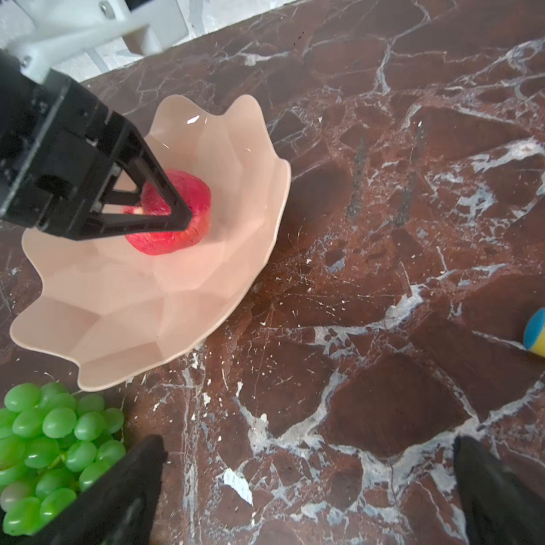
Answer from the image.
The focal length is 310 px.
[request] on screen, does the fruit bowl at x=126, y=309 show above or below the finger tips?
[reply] Above.
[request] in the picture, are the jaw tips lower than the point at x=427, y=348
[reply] Yes.
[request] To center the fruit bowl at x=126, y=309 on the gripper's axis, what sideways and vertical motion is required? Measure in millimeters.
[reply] Left 155 mm, down 62 mm.
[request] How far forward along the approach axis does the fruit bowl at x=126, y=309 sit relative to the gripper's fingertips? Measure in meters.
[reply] Around 0.172 m.
